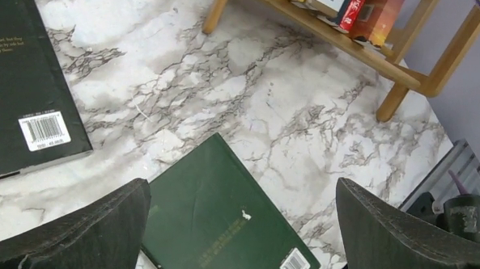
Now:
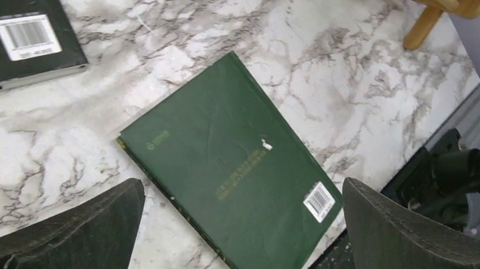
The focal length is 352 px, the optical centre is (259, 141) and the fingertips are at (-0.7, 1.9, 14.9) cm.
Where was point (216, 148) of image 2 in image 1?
[200, 219]
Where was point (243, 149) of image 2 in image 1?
[224, 219]
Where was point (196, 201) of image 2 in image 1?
[180, 268]
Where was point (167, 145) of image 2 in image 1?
[157, 218]
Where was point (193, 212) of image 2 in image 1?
out of view
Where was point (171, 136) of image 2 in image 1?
[160, 210]
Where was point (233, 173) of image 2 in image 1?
[215, 242]
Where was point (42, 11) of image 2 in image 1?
[57, 109]
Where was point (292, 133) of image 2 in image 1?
[270, 204]
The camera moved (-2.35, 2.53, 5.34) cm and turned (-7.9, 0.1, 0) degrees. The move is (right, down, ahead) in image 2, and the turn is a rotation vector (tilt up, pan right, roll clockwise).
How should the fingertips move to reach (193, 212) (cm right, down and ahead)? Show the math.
Same point in image 1: out of view, so can't triangulate
Estimated depth ≈ 30.9 cm
Right of the camera = (x − centre x) × depth ÷ focal length = (193 − 259) × 30.9 ÷ 352 = -5.8 cm
Down from the camera = (y − centre y) × depth ÷ focal length = (212 − 141) × 30.9 ÷ 352 = 6.2 cm
From the fingertips = (right, down, depth) − fingertips = (-5.8, 6.2, 30.9) − (-0.7, 1.9, 14.9) = (-5.1, 4.3, 16.0) cm
Between the fingers? no
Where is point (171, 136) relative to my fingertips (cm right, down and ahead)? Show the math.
Same point in image 1: (160, 210)
Lens distortion: small
With the camera's turn undone = (160, 210) rotated by (7.9, -0.1, 0) degrees = (161, 161)
Disparity in y = 161 − 136 = 25 px
Pixels from centre = 161 − 141 = 20 px
Depth = (focal length × move down − pixels from centre × move ahead) ÷ disparity = (352 × 2.53 − 20 × 5.34) ÷ 25 = (890.56 − 106.8) ÷ 25 = 783.76 ÷ 25 = 31.4 cm
Right of the camera = (x − centre x) × depth ÷ focal length = (171 − 259) × 31.4 ÷ 352 = -7.8 cm
Down from the camera = (y − centre y) × depth ÷ focal length = (136 − 141) × 31.4 ÷ 352 = -0.4 cm
From the fingertips = (right, down, depth) − fingertips = (-7.8, -0.4, 31.4) − (-0.7, 1.9, 14.9) = (-7.1, -2.3, 16.5) cm
Between the fingers? no
